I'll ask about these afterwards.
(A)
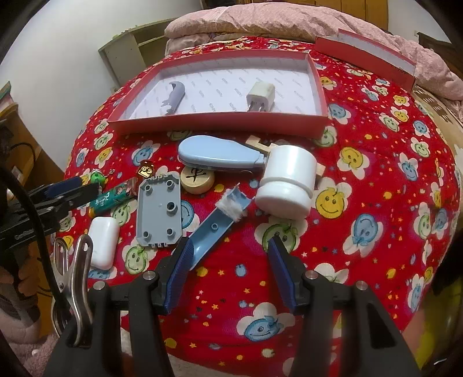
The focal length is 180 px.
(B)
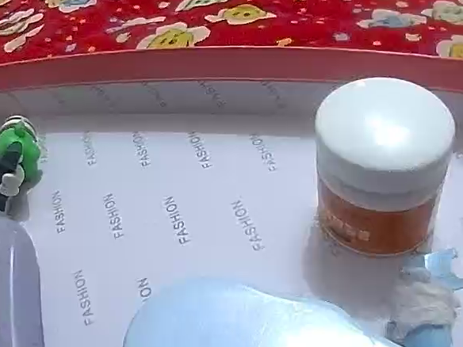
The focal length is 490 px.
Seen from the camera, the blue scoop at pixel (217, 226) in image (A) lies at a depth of 13.5cm.
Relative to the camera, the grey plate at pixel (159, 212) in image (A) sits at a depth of 15.2cm.
